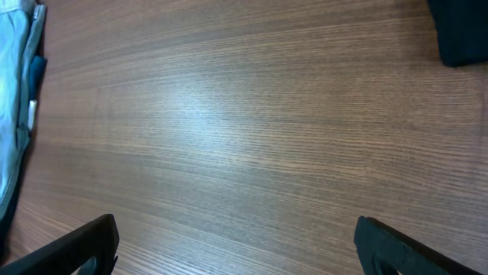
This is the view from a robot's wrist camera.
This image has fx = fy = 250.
**Sideways and up-down adjustment to point the claw at the black garment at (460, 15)? Use cm. Leave out the unit. Positive means right and down.**
(+16.1, -7.7)

**If the hand keeps moving straight where it points, how far until the fingertips are level with the black garment? Use cm. Leave out the unit.**
13.2

